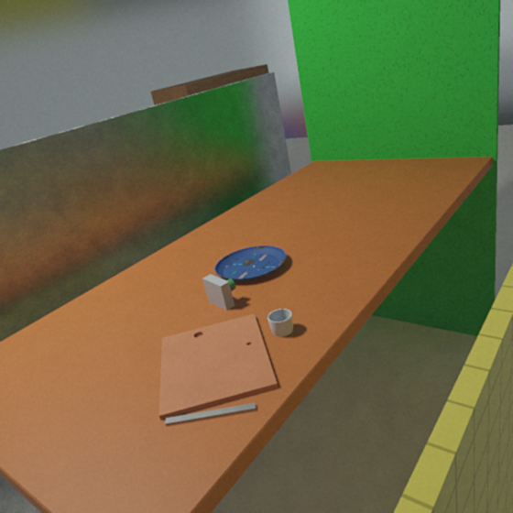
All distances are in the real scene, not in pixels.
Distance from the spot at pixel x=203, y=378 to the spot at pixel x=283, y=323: 16 centimeters
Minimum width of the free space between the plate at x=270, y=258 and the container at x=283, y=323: 17 centimeters
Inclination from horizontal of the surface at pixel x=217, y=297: 90 deg
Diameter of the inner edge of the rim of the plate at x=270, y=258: 16 centimeters
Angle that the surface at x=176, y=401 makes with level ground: 0 deg
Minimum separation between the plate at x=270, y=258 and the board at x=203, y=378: 13 centimeters
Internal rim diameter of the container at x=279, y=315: 4 centimeters
